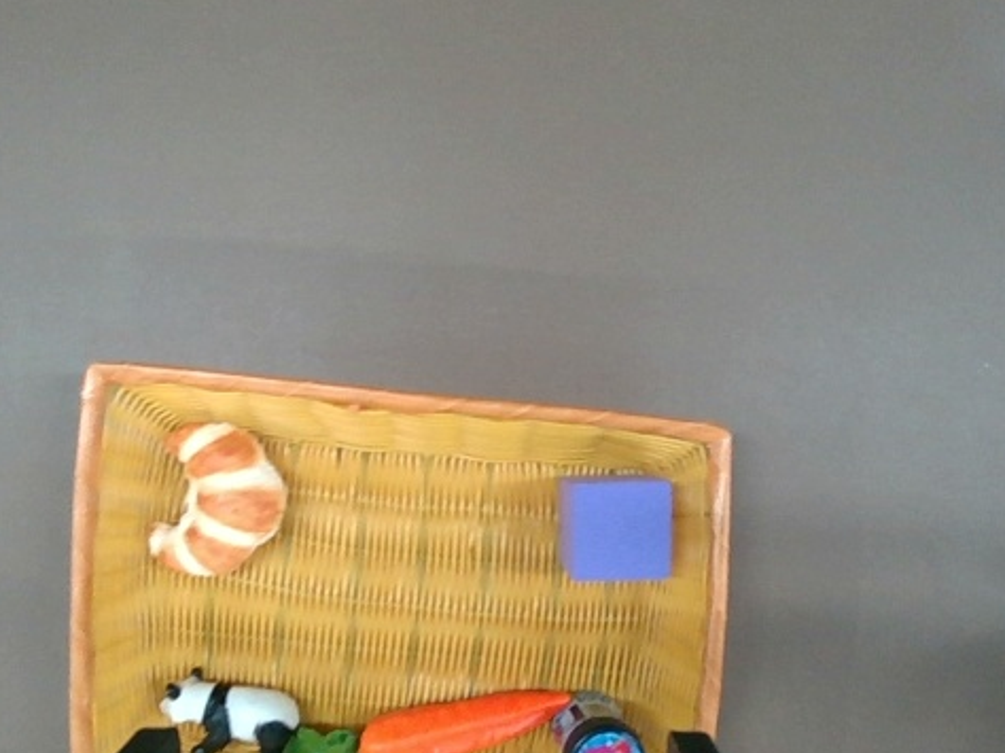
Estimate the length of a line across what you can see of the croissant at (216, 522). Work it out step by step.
True size ≈ 9.5 cm
Edges: (208, 575), (233, 427)
Size in the image = √((233 - 208)² + (575 - 427)²) = 150 px
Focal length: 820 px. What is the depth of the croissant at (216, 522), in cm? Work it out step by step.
Depth = focal length × true size / size in the image = 820 × 9.5 / 150 = 51.9 cm
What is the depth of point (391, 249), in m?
0.556
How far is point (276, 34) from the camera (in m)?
0.547
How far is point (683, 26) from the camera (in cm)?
55.5
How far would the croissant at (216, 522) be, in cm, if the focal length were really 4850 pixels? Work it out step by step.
Depth = focal length × true size / size in the image = 4850 × 9.5 / 150 = 307.2 cm
